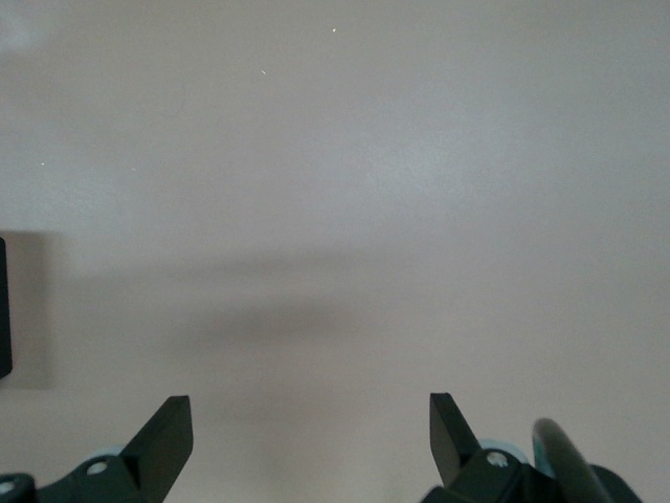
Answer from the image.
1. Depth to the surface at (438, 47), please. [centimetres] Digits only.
55.8
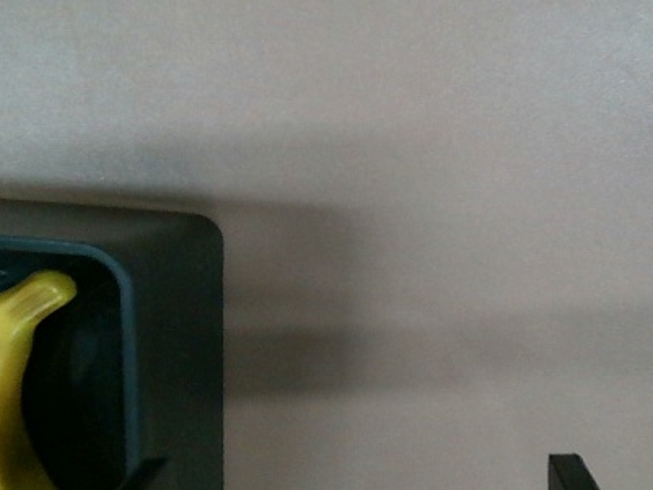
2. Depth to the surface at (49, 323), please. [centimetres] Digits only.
28.8
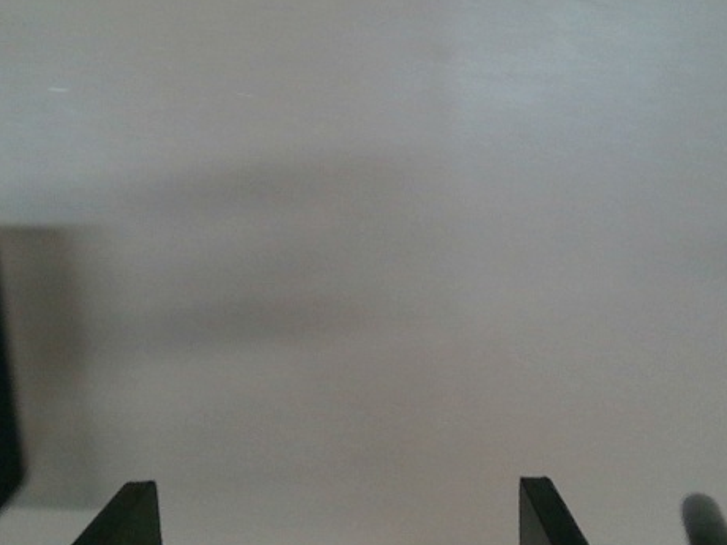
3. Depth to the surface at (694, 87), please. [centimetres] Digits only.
42.0
